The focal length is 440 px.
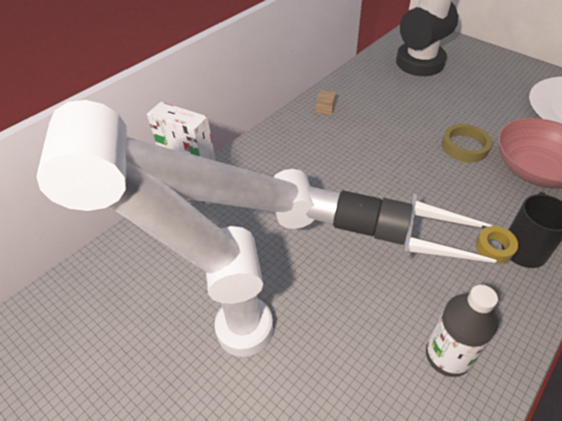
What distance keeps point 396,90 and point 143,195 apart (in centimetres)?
83.6

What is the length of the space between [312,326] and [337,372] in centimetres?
7.8

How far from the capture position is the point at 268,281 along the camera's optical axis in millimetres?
728

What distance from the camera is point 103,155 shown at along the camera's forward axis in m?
0.349

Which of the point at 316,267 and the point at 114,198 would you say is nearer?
the point at 114,198

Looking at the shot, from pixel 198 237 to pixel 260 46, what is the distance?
2.804 feet

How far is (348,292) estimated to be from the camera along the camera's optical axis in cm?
70.9

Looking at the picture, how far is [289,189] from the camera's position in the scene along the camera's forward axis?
0.636 m

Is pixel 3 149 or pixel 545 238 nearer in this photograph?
pixel 545 238

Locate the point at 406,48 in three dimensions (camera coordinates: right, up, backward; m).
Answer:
(0.327, 0.420, -1.141)

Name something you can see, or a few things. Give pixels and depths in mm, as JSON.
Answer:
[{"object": "cube", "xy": [325, 102], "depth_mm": 996}, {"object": "bowl", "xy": [548, 152], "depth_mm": 905}, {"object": "mug", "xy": [536, 235], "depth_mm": 673}]

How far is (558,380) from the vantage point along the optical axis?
3.581 ft

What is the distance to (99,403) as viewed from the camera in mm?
610

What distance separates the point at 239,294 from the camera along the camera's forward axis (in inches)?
20.79

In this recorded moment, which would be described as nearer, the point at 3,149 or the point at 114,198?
the point at 114,198

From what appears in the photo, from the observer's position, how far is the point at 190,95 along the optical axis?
107.6 cm

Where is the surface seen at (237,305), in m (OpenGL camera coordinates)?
(-0.055, -0.120, -0.565)

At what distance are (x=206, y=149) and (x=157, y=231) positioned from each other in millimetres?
351
